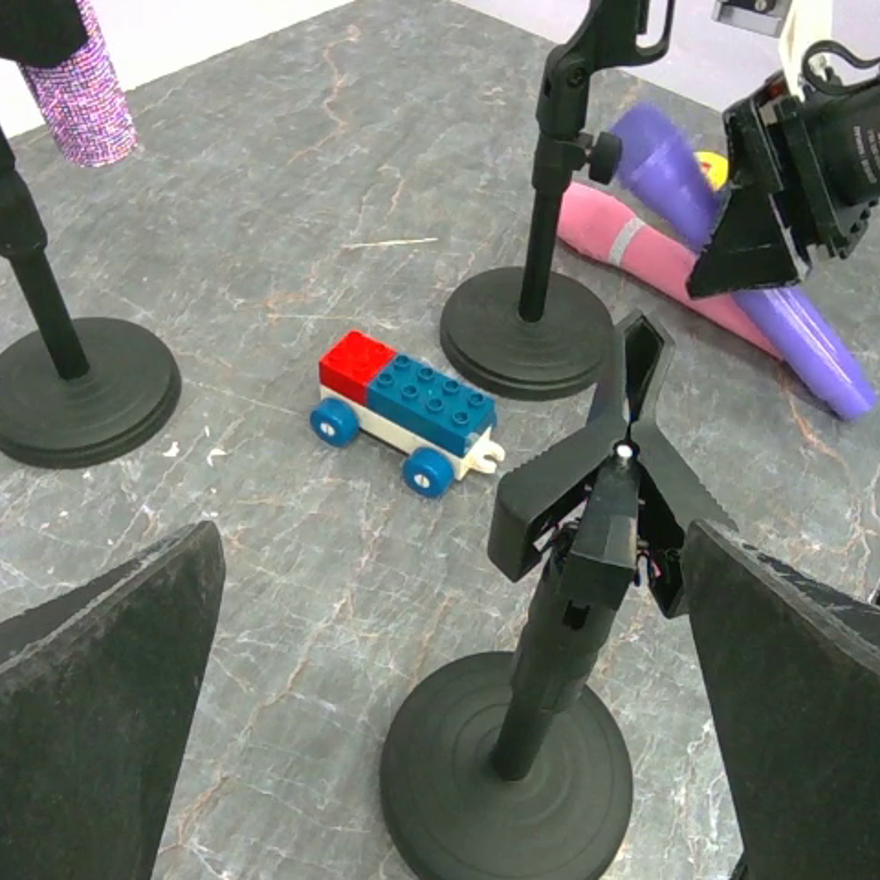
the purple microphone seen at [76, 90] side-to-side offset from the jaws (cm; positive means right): -16.3
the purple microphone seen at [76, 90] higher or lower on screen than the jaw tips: higher
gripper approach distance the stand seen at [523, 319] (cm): 30.5
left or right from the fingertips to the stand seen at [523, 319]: right
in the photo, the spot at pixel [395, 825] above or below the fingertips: below
